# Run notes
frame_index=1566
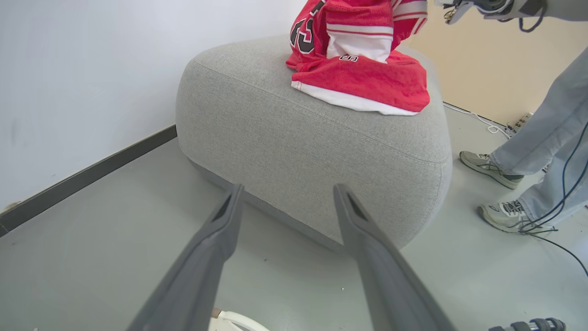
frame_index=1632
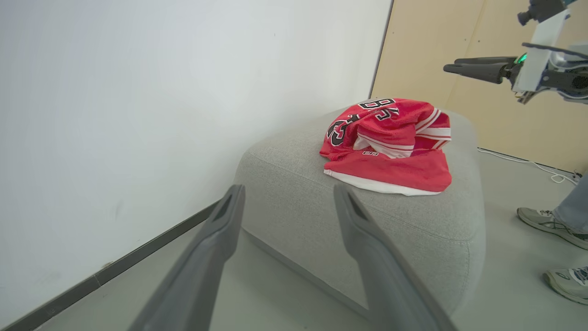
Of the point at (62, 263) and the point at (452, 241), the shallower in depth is the point at (452, 241).
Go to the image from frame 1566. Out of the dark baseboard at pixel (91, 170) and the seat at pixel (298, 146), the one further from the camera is the dark baseboard.
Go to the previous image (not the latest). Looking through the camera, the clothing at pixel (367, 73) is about 0.330 meters away.
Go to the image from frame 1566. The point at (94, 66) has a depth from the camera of 0.438 meters.
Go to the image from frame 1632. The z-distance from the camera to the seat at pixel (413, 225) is 0.359 meters.
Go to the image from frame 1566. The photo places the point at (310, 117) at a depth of 0.349 meters.
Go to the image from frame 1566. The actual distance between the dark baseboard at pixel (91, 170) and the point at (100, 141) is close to 0.077 meters.
